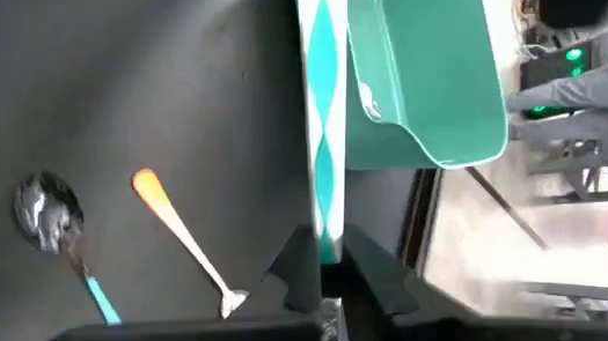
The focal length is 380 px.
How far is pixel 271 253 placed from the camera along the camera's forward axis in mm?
338

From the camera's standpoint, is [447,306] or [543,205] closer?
[447,306]

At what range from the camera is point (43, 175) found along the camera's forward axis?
0.229 m

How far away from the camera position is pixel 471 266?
2.167 meters

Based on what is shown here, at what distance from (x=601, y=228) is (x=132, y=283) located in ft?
13.423

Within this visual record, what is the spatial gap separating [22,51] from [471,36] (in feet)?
1.400

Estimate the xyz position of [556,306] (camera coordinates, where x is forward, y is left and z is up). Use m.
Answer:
(2.690, -1.803, -0.980)

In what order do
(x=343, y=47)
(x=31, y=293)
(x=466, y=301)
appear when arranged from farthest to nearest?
(x=466, y=301) → (x=31, y=293) → (x=343, y=47)

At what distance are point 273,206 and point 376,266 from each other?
0.275 metres

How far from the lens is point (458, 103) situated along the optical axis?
17.73 inches

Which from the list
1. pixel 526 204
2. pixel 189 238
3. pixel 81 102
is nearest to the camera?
pixel 81 102

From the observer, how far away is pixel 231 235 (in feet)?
1.028

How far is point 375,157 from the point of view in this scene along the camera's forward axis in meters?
0.358

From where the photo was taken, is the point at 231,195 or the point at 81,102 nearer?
the point at 81,102

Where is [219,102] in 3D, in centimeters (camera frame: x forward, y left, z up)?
(32.5, 7.4, 5.9)

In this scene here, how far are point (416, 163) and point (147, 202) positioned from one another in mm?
225

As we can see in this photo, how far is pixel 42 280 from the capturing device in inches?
8.68

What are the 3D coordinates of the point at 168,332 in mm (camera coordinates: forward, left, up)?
(34, 13, -15)

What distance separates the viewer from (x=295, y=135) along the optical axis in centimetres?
37.8

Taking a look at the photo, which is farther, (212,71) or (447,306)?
(212,71)

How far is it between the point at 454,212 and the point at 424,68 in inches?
71.72

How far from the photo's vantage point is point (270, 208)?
13.55 inches

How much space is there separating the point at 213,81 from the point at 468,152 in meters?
0.279
